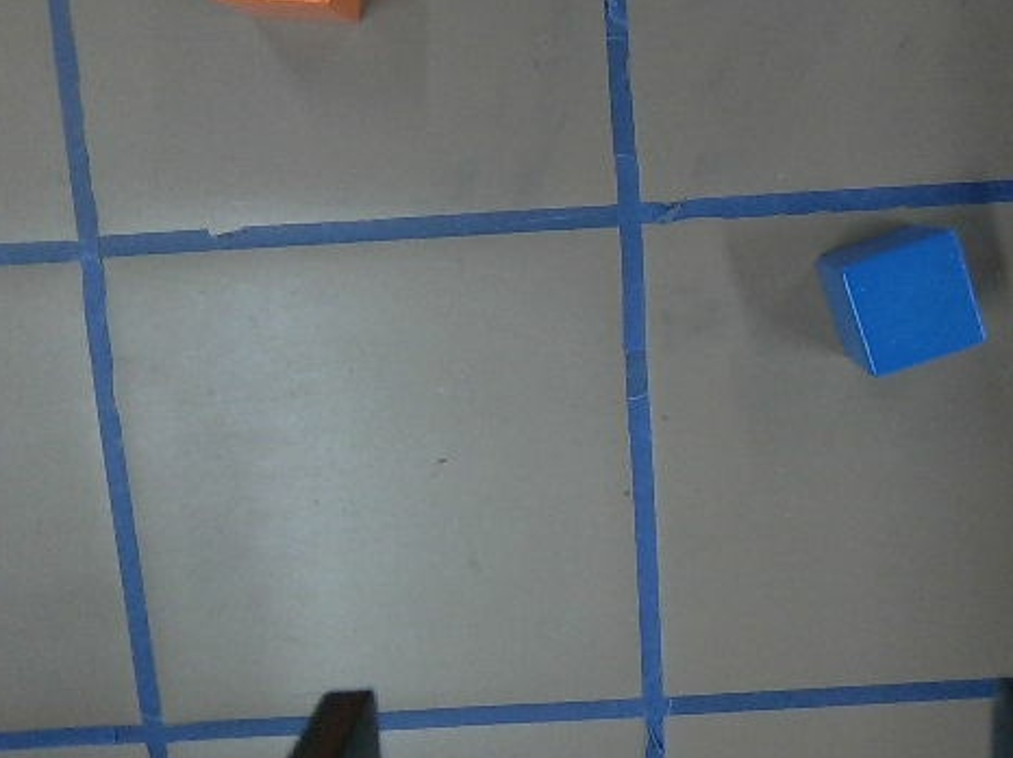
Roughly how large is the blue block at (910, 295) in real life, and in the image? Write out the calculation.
True size ≈ 5.6 cm
Edges: (836, 320), (969, 277)
Size in pixels = √((969 - 836)² + (320 - 277)²) = 140 px
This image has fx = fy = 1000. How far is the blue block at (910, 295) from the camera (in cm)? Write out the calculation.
Distance = focal length · true size / size in pixels = 1000 · 5.6 / 140 = 40.0 cm
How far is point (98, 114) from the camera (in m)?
0.447
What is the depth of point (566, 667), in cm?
48.9
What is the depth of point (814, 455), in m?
0.473
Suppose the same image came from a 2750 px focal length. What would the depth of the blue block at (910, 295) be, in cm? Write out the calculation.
Distance = focal length · true size / size in pixels = 2750 · 5.6 / 140 = 110.0 cm
